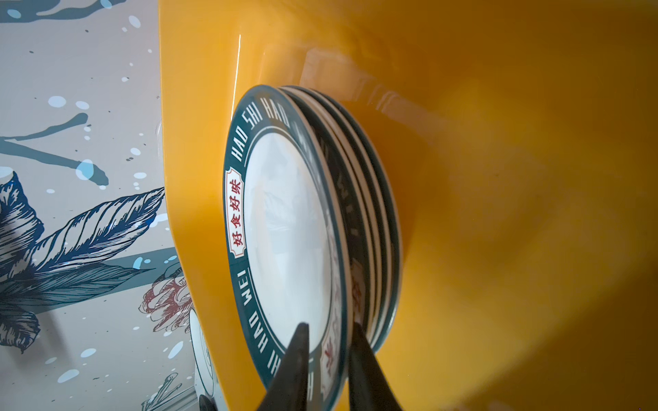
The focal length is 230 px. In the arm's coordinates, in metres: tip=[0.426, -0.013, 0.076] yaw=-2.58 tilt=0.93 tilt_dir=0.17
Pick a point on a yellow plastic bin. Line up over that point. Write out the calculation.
Yellow plastic bin: at (485, 333)
Going straight down, the gripper lands at: (327, 332)
Gap right in the image: about 0.040 m
Gap up in the image: about -0.005 m
Image right, in the arm's axes = (cos(yaw), sin(yaw)) = (cos(-2.58), sin(-2.58)) = (-0.846, -0.533)
Image up, in the arm's axes = (-sin(yaw), cos(yaw)) = (0.533, -0.846)
Move = gap right * image right + gap up * image up = 0.040 * (-0.846, -0.533) + (-0.005) * (0.533, -0.846) = (-0.037, -0.017) m
Goal = tip + move = (0.426, -0.013) + (-0.037, -0.017) = (0.389, -0.030) m
Length of the move = sqrt((-0.037)^2 + (-0.017)^2) = 0.041 m
Lined up already (within 0.02 m)? 0.041 >= 0.02, so no
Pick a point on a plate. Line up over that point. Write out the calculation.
Plate: at (286, 243)
Going straight down, the gripper lands at: (327, 332)
Gap right in the image: about -0.062 m
Gap up in the image: about 0.016 m
Image right, in the arm's axes = (cos(yaw), sin(yaw)) = (cos(-2.58), sin(-2.58)) = (-0.846, -0.533)
Image up, in the arm's axes = (-sin(yaw), cos(yaw)) = (0.533, -0.846)
Move = gap right * image right + gap up * image up = -0.062 * (-0.846, -0.533) + 0.016 * (0.533, -0.846) = (0.061, 0.020) m
Goal = tip + move = (0.426, -0.013) + (0.061, 0.020) = (0.487, 0.007) m
Length of the move = sqrt(0.061^2 + 0.020^2) = 0.064 m
Lined up already (within 0.02 m)? 0.064 >= 0.02, so no
